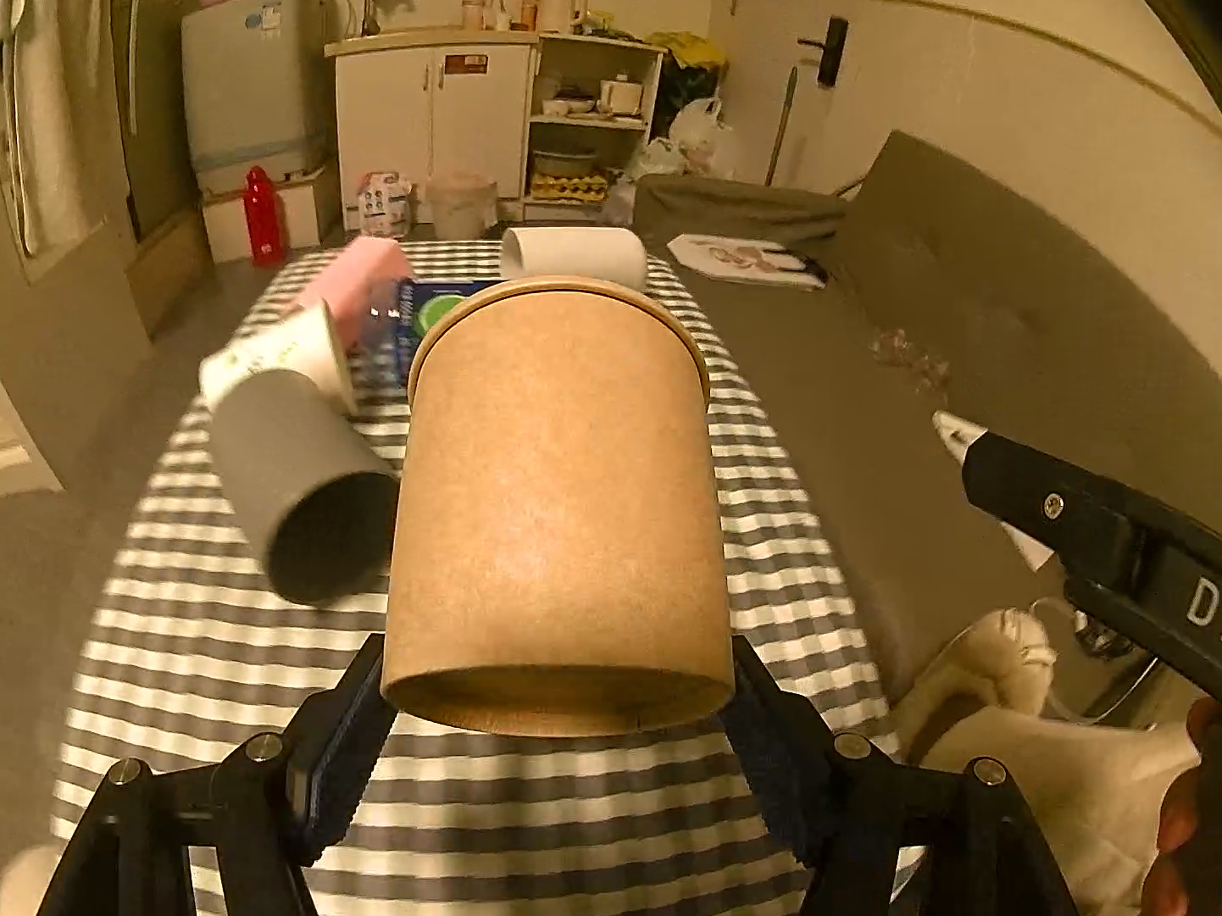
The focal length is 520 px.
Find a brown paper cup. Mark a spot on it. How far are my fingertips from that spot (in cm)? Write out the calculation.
Where the fingertips would meet: at (555, 644), depth ≈ 13.1 cm
Brown paper cup: at (558, 591), depth ≈ 7.8 cm
Ahead = object depth − fingertip depth = 7.8 − 13.1 = -5.3 cm
Right of the fingertips ≈ 0.1 cm
Down from the fingertips ≈ -2.2 cm
Distance = √(ahead² + right² + down²) = √((-5.3)² + 0.1² + (-2.2)²) = 5.7 cm
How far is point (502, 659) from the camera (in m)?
0.074
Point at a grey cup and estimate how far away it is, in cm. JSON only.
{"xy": [309, 491], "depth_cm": 17.1}
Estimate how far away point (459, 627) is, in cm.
7.8
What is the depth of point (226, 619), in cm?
20.3
